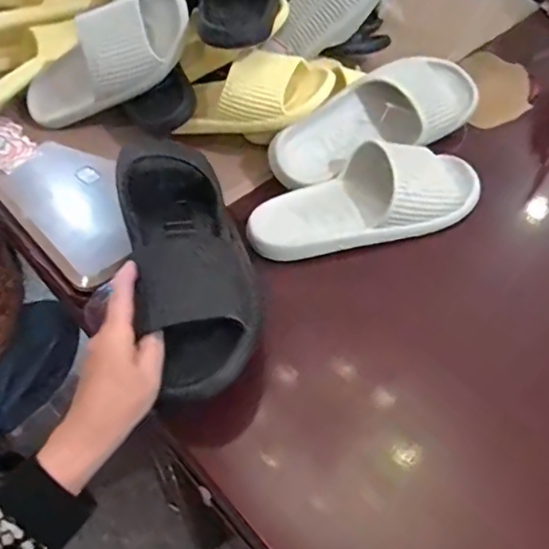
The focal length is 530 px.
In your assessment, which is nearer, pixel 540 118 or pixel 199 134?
pixel 199 134

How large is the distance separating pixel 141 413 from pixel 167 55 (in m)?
0.474

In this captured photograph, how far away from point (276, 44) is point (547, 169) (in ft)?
1.278

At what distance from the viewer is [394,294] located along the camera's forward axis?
23.81 inches

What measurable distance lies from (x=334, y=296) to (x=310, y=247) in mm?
66

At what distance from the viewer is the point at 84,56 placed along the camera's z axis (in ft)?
2.355

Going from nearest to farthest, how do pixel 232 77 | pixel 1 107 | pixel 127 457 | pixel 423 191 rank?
pixel 423 191 < pixel 232 77 < pixel 1 107 < pixel 127 457

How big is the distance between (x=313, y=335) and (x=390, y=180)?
19.2cm

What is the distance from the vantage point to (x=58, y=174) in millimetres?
688

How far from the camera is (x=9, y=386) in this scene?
0.832 meters

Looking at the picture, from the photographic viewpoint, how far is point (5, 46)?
817 millimetres

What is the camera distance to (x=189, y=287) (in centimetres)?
47.3

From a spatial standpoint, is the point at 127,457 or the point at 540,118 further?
the point at 127,457

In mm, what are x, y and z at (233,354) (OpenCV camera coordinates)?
(-34, 66, 441)

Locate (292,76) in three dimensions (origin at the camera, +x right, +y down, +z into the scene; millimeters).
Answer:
(22, -247, 654)

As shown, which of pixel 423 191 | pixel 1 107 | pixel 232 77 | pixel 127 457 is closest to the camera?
pixel 423 191

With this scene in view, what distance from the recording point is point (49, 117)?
29.22 inches

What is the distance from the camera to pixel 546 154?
71.6 centimetres

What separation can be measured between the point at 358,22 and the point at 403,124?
17.9 cm

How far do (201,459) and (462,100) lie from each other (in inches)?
21.99

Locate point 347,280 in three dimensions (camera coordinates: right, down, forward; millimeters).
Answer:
(81, 7, 602)

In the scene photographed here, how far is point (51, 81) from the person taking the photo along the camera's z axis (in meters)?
0.751

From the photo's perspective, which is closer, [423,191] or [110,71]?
[423,191]
